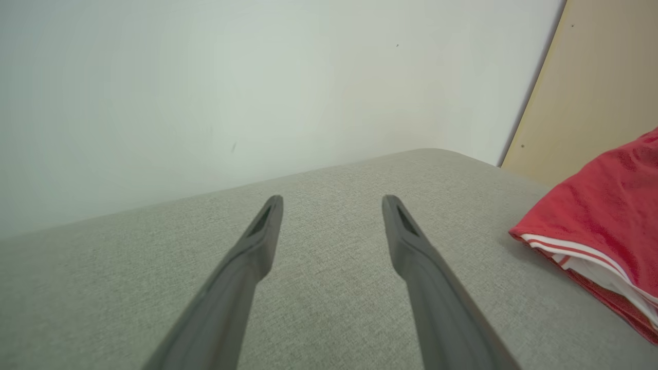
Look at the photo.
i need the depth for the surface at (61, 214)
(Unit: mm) 327 millimeters
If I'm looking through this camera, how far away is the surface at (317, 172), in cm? 38.2 centimeters
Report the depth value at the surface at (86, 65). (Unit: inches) 11.5 inches
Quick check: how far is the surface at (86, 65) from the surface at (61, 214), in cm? 20.3 centimeters
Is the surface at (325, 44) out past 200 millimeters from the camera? yes
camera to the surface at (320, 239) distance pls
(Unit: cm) 22.4 centimeters
